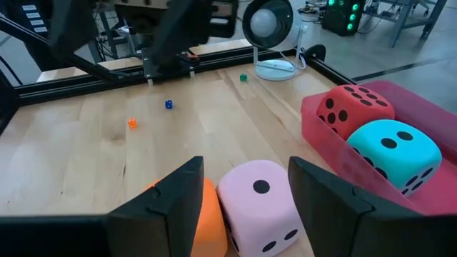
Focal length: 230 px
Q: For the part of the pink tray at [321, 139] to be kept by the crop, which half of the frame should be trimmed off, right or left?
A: Left.
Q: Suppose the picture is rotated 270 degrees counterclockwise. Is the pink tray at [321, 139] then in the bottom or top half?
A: Bottom.
